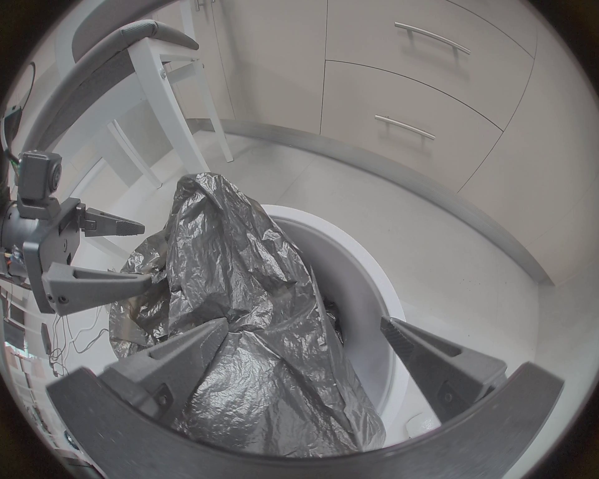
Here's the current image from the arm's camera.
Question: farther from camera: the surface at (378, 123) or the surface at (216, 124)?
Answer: The surface at (216, 124).

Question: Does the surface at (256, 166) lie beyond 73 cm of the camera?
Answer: No.

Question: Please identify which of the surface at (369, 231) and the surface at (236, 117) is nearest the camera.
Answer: The surface at (369, 231).

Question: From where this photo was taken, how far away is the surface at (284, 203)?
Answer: Around 46.2 cm.

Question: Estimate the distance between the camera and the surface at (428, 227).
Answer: Around 41.9 cm.

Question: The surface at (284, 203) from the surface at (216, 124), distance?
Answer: Around 36.6 cm.

